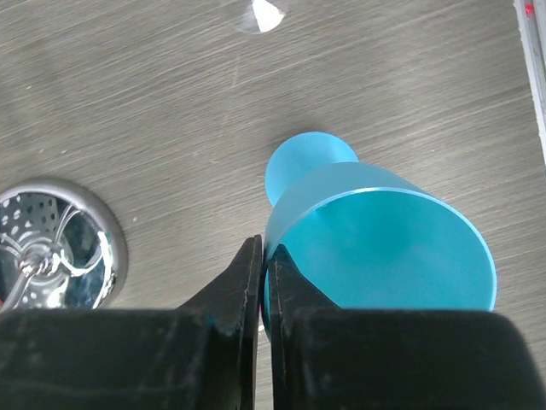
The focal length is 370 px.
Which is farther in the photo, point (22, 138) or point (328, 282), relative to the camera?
point (22, 138)

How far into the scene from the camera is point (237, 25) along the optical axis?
319 millimetres

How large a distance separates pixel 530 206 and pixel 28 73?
476 mm

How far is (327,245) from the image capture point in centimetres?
17.9

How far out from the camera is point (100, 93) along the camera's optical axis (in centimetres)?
33.6

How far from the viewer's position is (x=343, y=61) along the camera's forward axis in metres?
0.32

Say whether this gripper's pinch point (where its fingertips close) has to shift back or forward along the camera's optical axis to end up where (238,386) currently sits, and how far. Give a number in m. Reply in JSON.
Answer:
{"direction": "back", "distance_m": 0.091}

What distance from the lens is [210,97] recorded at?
0.33m

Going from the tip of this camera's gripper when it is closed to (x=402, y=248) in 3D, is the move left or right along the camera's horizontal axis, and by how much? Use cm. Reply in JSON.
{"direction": "right", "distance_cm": 6.0}

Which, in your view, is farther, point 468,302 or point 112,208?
point 112,208

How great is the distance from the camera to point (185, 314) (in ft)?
0.11

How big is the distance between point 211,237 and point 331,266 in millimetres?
202

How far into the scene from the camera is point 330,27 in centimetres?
31.6

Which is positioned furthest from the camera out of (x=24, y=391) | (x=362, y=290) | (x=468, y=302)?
(x=362, y=290)

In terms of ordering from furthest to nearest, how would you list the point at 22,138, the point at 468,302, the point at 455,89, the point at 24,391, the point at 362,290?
the point at 22,138, the point at 455,89, the point at 362,290, the point at 468,302, the point at 24,391

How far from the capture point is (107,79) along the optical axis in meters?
0.33

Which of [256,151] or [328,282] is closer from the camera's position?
[328,282]

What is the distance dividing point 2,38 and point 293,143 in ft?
0.93

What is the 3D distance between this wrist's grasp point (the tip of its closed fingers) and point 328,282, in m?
0.04

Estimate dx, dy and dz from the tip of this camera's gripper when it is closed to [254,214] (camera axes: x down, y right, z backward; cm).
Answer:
(-0.8, -1.4, -19.9)

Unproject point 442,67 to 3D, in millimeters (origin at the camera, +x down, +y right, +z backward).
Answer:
(-119, 146, -317)

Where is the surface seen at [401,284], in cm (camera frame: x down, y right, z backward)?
(3.4, 5.5, -15.8)

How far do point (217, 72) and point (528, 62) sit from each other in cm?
27.0

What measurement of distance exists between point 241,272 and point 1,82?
0.36 metres

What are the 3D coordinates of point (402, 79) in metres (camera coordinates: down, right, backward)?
(-0.110, 0.112, -0.320)

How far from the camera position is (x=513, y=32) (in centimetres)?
30.9

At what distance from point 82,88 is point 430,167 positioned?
32.5 centimetres
